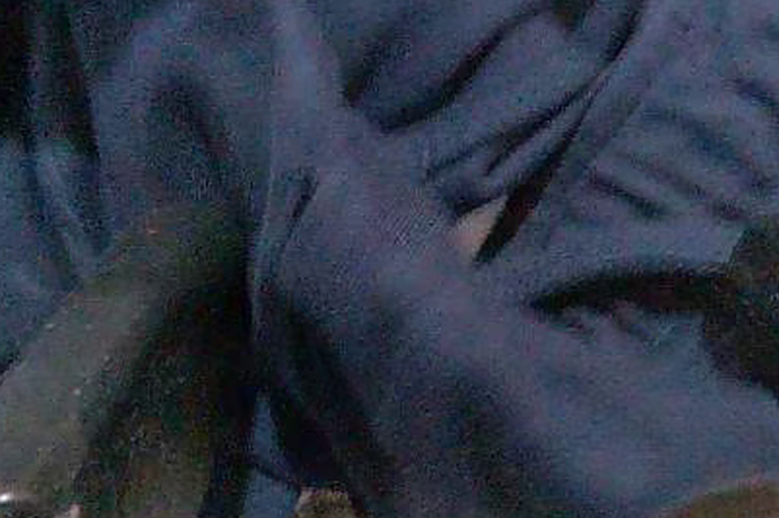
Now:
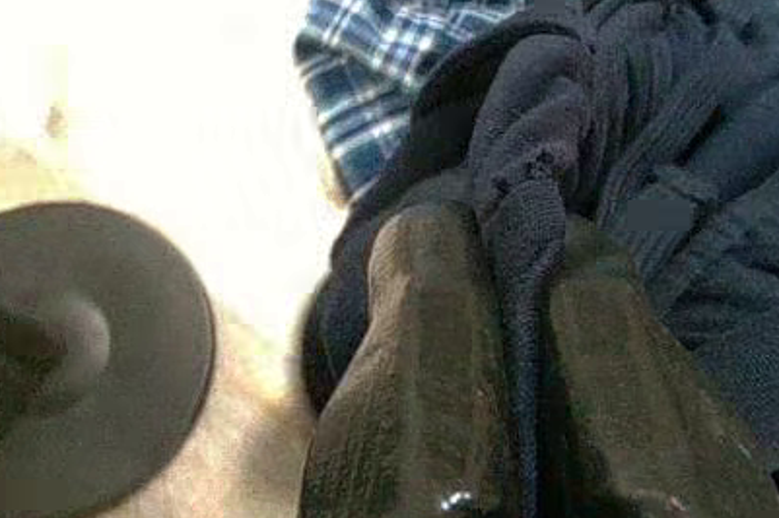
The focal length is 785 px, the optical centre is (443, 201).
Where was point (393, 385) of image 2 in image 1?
on the gripper
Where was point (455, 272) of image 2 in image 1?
on the gripper
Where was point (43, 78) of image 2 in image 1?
out of view
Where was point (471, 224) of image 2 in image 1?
on the gripper
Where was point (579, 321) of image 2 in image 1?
on the gripper
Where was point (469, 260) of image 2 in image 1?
on the gripper
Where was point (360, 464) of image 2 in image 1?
on the gripper
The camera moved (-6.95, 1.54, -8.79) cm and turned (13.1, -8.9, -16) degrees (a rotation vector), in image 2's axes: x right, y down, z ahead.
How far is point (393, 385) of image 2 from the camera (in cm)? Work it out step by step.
Match in image 1: it moves with the camera, so can't triangulate
Depth ≈ 6.1 cm
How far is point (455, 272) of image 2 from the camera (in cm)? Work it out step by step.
Match in image 1: it moves with the camera, so can't triangulate
Depth ≈ 7.2 cm
